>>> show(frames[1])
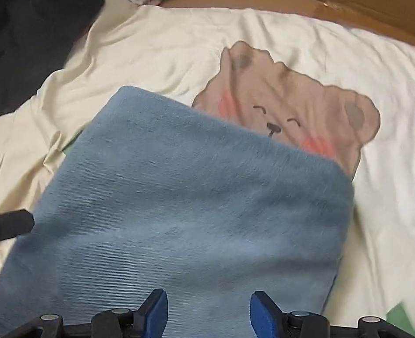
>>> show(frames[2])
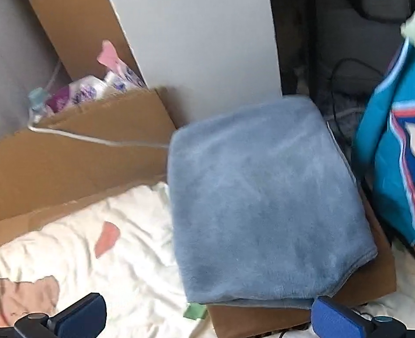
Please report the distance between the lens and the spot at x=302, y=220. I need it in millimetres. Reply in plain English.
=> It's roughly 393 millimetres from the lens.
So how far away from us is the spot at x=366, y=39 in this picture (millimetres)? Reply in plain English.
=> Its depth is about 658 millimetres.
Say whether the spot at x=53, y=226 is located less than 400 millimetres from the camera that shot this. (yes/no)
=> No.
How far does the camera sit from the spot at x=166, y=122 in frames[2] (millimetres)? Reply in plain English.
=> The depth is 586 millimetres.
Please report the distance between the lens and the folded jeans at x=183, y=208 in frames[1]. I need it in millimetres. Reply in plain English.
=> I'd estimate 253 millimetres.
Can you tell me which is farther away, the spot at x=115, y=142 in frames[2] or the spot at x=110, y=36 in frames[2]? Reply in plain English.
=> Probably the spot at x=110, y=36 in frames[2].
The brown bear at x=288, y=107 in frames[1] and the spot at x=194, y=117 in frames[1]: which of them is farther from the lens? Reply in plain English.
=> My answer is the brown bear at x=288, y=107 in frames[1].
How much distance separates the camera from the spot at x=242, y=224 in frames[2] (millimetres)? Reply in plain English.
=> 400 millimetres from the camera.
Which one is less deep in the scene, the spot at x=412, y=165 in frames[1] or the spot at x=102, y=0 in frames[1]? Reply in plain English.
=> The spot at x=412, y=165 in frames[1] is in front.
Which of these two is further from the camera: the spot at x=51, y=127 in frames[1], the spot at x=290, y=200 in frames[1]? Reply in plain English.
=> The spot at x=51, y=127 in frames[1] is the more distant one.
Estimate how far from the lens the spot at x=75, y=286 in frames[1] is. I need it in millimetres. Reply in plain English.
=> Looks like 229 millimetres.
